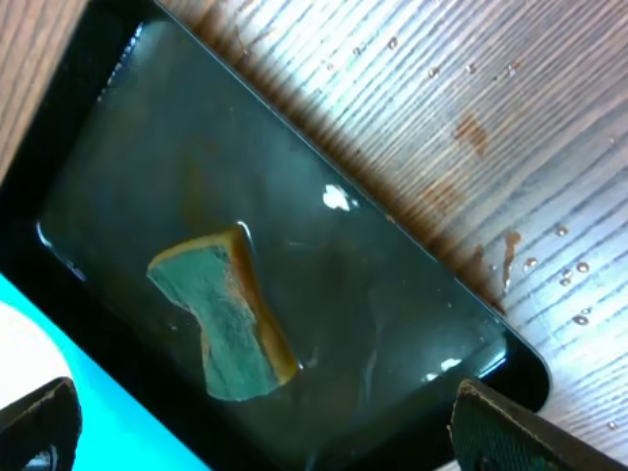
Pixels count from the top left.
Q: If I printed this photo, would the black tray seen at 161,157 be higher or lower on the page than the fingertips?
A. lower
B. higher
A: B.
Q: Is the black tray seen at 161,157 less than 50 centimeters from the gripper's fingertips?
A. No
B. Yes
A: B.
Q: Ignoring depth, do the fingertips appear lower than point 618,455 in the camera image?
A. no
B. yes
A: A.
